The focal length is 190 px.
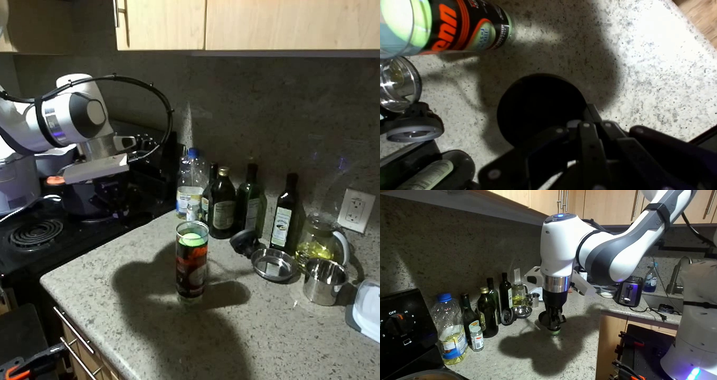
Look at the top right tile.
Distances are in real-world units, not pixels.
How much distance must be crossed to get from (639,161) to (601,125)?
0.043 meters

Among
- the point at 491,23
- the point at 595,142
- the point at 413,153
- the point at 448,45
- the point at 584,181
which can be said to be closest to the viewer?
the point at 584,181

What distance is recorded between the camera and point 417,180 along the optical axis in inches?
13.65

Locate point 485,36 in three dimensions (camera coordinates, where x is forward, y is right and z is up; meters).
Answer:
(0.249, -0.083, 0.076)

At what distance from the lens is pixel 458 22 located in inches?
7.81

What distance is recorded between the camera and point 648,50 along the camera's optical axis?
30.7 cm

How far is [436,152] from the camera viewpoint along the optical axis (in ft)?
1.494

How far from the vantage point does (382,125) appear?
0.426 meters

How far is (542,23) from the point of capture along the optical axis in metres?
0.334

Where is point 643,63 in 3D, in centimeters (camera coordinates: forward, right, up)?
(31.3, 15.0, 5.2)

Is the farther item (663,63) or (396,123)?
(396,123)

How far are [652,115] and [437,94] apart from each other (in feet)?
1.428

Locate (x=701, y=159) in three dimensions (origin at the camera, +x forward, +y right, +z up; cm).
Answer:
(9.4, 7.4, -3.1)

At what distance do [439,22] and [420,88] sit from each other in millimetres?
313

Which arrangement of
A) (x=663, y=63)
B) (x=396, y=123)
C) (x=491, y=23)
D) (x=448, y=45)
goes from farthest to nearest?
(x=396, y=123), (x=663, y=63), (x=491, y=23), (x=448, y=45)

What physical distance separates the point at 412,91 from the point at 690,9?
135.0 cm

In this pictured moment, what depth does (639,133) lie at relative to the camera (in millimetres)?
117

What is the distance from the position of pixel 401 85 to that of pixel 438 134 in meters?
0.142

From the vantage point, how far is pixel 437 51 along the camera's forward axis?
201mm

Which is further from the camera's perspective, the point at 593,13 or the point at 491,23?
the point at 593,13

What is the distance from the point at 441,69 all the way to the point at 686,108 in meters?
0.467

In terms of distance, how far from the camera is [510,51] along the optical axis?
36.0cm

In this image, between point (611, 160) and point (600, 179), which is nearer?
point (600, 179)
